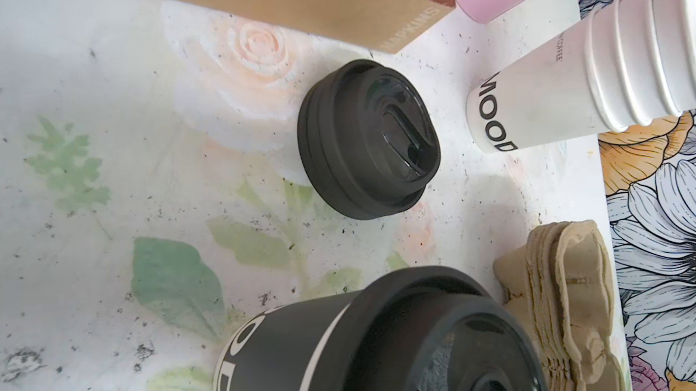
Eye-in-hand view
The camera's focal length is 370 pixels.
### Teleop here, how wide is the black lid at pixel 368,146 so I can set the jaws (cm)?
8.7

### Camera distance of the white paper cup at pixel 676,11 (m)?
0.221

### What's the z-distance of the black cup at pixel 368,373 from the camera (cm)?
8.5

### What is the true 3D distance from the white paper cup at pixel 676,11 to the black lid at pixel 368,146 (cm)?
20.3

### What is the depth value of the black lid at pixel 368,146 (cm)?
19.7

